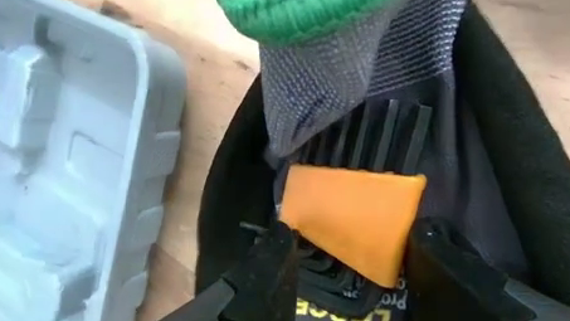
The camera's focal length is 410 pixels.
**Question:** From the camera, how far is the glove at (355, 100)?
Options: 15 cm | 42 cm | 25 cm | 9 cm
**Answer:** 9 cm

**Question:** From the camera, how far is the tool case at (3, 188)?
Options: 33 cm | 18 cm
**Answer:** 18 cm

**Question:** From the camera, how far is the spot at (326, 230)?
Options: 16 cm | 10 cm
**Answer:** 10 cm

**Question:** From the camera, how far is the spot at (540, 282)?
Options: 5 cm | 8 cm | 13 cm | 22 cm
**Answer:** 8 cm

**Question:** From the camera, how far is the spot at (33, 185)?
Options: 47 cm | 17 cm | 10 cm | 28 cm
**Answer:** 17 cm

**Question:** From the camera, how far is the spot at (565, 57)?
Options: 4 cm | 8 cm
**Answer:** 8 cm

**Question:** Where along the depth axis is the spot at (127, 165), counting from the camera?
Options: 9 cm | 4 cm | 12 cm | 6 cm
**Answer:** 12 cm

